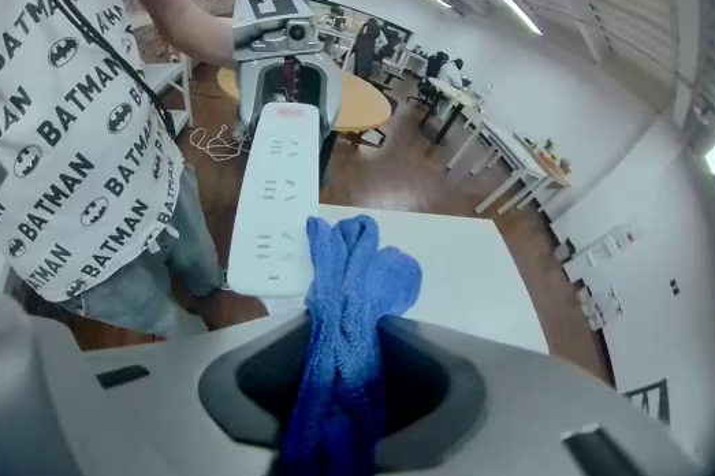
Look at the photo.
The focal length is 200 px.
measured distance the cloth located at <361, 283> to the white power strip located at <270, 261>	0.054 metres
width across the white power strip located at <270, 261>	0.053 metres
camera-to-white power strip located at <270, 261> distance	0.113 metres
